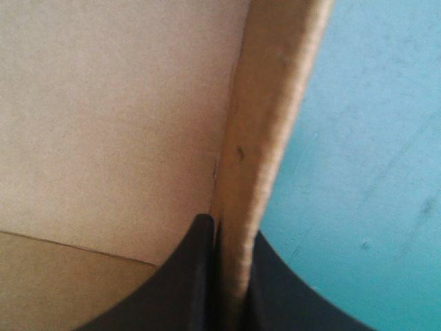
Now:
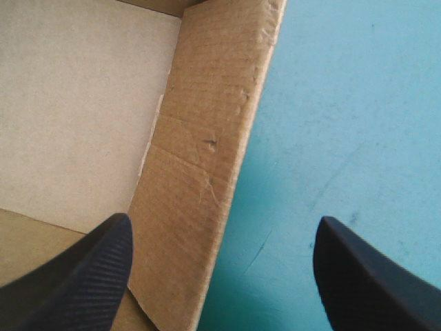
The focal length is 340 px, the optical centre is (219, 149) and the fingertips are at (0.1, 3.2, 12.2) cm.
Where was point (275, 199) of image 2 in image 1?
[315, 186]
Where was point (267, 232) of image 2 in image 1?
[303, 230]
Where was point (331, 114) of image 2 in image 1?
[404, 56]
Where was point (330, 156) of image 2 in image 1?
[399, 120]
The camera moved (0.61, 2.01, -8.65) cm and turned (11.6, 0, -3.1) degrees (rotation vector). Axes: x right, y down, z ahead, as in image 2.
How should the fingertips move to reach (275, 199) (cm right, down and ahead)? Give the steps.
In image 1: (315, 186)
Lens distortion: small
With the camera's turn undone = (315, 186) rotated by (-11.6, 0, 3.1) degrees = (315, 264)
Shift in y = 264 - 199 = 65 px
Pixels from centre = 264 - 149 = 115 px
Depth = (focal length * move down - pixels from centre * move ahead) / shift = (340 * 2.01 - 115 * (-8.65)) / 65 = (683.4 - (-994.75)) / 65 = 1678.15 / 65 = 25.8 cm
Right of the camera = (x - centre x) * depth / focal length = (275 - 219) * 25.8 / 340 = 4.2 cm
Down from the camera = (y - centre y) * depth / focal length = (199 - 149) * 25.8 / 340 = 3.8 cm
From the fingertips = (right, down, depth) - fingertips = (4.2, 3.8, 25.8) - (0.1, 3.2, 12.2) = (4.1, 0.6, 13.6) cm
Is that point where the fingertips would close? no
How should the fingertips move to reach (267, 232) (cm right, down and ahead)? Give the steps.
In image 1: (303, 230)
Lens distortion: small
With the camera's turn undone = (303, 230) rotated by (-11.6, 0, 3.1) degrees = (302, 312)
Shift in y = 312 - 232 = 80 px
Pixels from centre = 312 - 149 = 163 px
Depth = (focal length * move down - pixels from centre * move ahead) / shift = (340 * 2.01 - 163 * (-8.65)) / 80 = (683.4 - (-1409.95)) / 80 = 2093.35 / 80 = 26.2 cm
Right of the camera = (x - centre x) * depth / focal length = (267 - 219) * 26.2 / 340 = 3.7 cm
Down from the camera = (y - centre y) * depth / focal length = (232 - 149) * 26.2 / 340 = 6.4 cm
From the fingertips = (right, down, depth) - fingertips = (3.7, 6.4, 26.2) - (0.1, 3.2, 12.2) = (3.6, 3.2, 14.0) cm
Is that point where the fingertips would close? no
